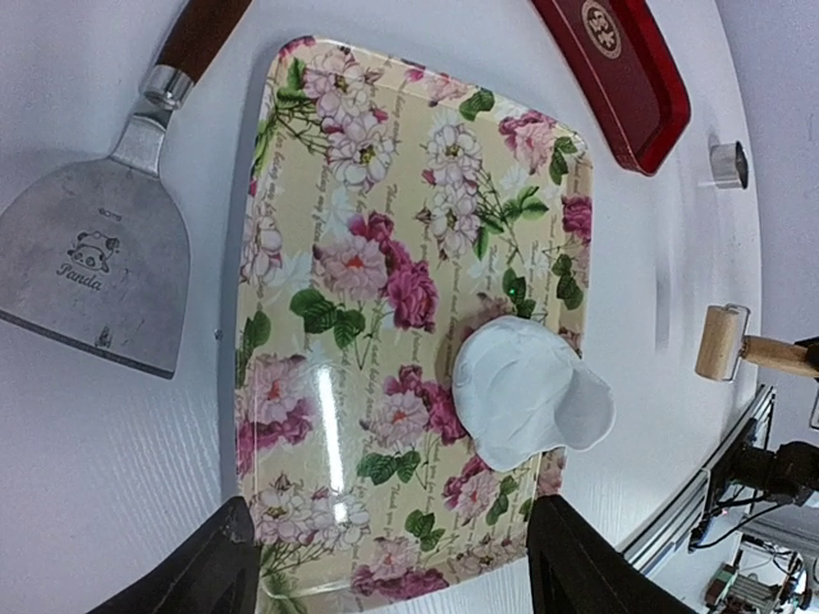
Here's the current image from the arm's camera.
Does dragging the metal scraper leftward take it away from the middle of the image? Yes
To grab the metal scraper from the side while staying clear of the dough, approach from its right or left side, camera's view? Left
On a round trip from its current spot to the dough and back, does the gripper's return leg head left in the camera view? Yes
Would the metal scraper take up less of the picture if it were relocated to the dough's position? Yes
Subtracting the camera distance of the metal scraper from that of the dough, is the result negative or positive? Positive
